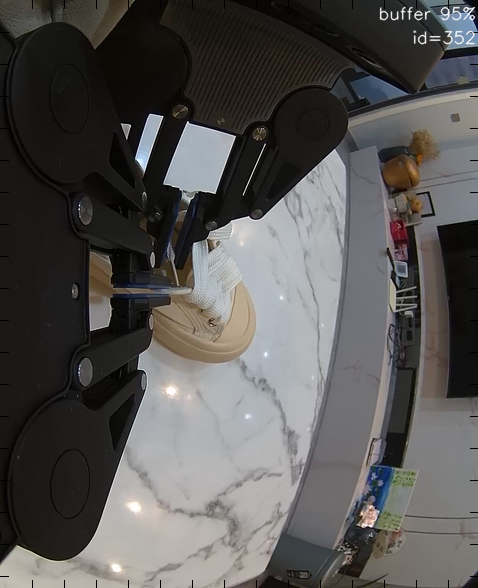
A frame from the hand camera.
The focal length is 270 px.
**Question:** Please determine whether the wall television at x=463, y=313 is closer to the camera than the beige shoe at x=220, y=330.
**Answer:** no

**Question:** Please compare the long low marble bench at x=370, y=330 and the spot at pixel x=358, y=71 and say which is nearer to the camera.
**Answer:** Of the spot at pixel x=358, y=71 and the long low marble bench at x=370, y=330, the one nearer the lens is the long low marble bench at x=370, y=330.

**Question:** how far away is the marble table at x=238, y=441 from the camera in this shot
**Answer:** The estimated depth of the marble table at x=238, y=441 from the camera is 0.327 metres.

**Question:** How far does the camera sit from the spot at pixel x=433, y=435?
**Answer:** From where the picture was taken, the spot at pixel x=433, y=435 is about 1.046 metres away.

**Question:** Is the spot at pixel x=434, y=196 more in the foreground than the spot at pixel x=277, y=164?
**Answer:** no

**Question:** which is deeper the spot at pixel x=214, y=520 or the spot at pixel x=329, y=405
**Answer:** Between the spot at pixel x=214, y=520 and the spot at pixel x=329, y=405, the greater distance from the camera belongs to the spot at pixel x=329, y=405.

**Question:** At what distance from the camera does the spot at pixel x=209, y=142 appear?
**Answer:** The distance between the camera and the spot at pixel x=209, y=142 comes out to 0.343 metres.

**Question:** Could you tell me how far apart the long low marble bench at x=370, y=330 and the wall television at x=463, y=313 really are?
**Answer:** The distance from the long low marble bench at x=370, y=330 to the wall television at x=463, y=313 is 0.617 metres.

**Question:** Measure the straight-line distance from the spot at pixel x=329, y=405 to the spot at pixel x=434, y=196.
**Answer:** distance from the spot at pixel x=329, y=405 to the spot at pixel x=434, y=196 is roughly 1.880 metres

